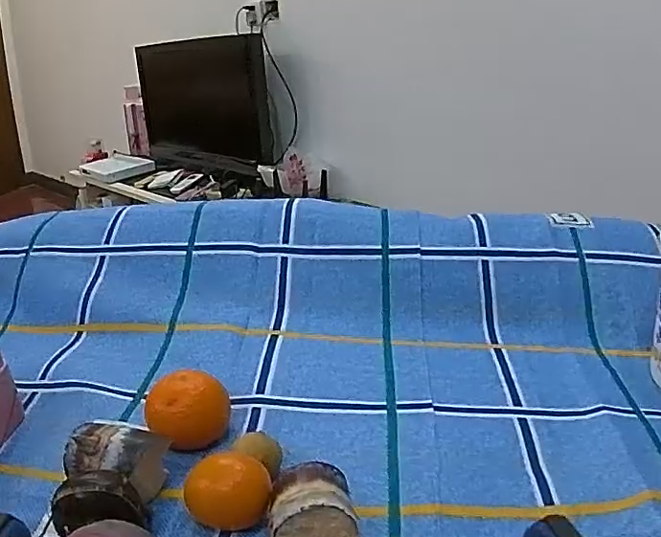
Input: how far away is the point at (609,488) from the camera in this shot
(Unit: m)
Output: That's 0.255 m.
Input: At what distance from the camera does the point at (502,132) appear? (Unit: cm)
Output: The depth is 142.7 cm.
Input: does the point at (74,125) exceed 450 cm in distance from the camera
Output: No.
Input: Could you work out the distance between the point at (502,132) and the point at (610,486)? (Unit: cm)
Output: I'd say 129.0 cm.
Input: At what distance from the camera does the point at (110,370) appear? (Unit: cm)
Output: About 37.4 cm.
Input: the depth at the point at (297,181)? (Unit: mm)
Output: Somewhere near 1782 mm.
